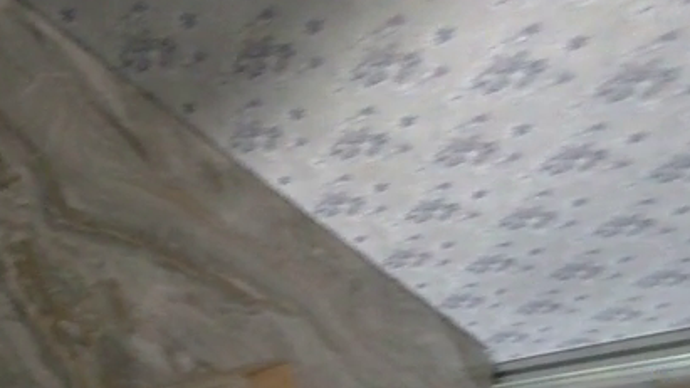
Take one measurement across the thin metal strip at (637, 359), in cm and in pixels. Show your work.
Actual span ~ 5.3 cm
Opposite edges: (634, 339), (642, 382)
Span in the image = sqrt((642 - 634)**2 + (382 - 339)**2) = 44 px
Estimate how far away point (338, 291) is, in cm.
64.1
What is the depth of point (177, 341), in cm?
47.9
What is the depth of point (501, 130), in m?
0.51
